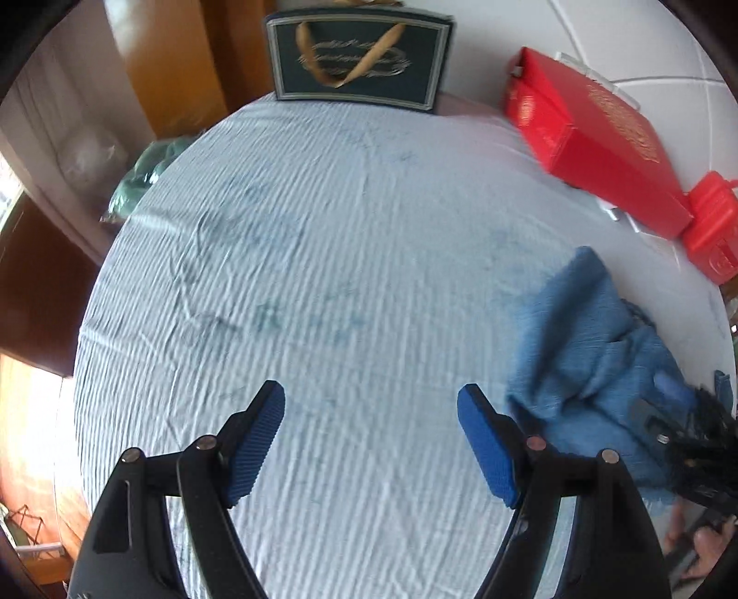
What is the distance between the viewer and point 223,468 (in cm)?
6.2

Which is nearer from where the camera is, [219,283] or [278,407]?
[278,407]

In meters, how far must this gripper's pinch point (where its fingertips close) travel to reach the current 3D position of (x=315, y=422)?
0.096

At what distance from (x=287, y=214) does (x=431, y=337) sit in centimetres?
18.6

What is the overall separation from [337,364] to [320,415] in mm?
43

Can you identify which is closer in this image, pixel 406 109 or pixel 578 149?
pixel 578 149

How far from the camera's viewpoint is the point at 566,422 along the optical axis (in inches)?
7.15

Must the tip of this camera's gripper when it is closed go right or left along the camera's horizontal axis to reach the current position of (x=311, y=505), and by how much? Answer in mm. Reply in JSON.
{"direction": "left", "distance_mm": 43}

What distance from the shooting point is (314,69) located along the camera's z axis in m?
0.303

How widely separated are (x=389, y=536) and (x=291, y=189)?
34.8cm

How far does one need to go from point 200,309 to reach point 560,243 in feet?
1.351

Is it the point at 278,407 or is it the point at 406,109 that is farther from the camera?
the point at 406,109

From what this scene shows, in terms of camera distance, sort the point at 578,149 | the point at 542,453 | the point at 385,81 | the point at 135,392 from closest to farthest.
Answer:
the point at 542,453
the point at 135,392
the point at 578,149
the point at 385,81

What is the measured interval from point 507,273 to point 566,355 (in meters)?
0.108

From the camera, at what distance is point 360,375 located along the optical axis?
0.716 ft

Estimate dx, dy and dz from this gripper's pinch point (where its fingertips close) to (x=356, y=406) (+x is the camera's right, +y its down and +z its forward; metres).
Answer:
(-0.008, 0.039, 0.079)

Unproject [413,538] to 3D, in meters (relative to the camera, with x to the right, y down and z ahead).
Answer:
(0.037, 0.183, 0.170)

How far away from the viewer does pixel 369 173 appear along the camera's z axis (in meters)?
0.302

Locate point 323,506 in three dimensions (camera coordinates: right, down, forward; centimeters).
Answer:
(-3.3, 15.0, 17.7)

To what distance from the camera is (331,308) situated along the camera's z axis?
23.7 centimetres

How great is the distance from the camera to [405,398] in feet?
0.703

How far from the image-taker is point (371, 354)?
22.5 cm

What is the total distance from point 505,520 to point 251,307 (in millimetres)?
297

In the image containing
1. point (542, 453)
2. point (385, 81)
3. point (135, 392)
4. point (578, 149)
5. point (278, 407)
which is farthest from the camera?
point (385, 81)

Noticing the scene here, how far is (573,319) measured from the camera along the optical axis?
202 millimetres

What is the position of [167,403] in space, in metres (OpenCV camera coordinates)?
(-0.175, 0.082, 0.193)

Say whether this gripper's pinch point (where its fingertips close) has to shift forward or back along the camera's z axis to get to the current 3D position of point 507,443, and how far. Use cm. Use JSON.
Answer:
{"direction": "back", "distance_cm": 6.1}
